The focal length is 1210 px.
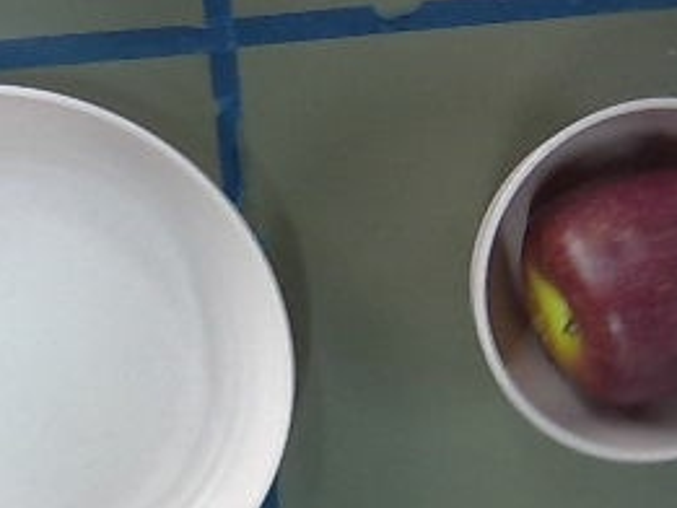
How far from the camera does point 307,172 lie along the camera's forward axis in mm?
433

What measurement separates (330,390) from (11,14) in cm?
17.2

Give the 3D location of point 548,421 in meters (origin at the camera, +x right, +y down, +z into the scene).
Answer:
(0.069, 0.055, 0.402)

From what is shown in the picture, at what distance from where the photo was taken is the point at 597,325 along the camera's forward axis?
1.283 ft

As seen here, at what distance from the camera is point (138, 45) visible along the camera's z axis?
1.373 ft

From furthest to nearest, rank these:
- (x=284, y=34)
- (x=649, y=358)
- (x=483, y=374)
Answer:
(x=483, y=374) > (x=284, y=34) > (x=649, y=358)

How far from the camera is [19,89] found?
38.7 cm

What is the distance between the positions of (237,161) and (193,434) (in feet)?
0.324

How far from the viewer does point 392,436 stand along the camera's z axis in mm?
451

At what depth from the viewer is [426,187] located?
1.447ft

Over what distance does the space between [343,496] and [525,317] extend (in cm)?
9.7

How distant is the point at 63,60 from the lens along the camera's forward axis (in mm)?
415

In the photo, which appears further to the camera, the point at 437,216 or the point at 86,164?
the point at 437,216

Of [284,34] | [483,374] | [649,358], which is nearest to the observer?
[649,358]

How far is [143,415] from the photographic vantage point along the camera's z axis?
1.415 ft

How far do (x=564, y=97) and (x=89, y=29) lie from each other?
0.168 metres

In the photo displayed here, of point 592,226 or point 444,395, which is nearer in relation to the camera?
point 592,226

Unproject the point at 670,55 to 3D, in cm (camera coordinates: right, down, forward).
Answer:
(11.8, -7.0, 44.9)

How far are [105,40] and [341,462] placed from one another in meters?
0.174

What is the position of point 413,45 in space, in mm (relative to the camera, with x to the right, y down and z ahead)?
(26, -72, 433)

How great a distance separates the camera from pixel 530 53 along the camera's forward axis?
440 mm

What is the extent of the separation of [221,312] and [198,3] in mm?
106

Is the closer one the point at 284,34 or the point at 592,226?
the point at 592,226
